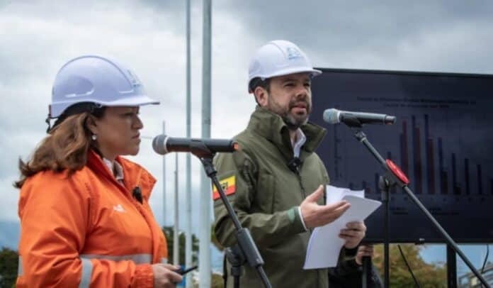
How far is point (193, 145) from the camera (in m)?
3.252
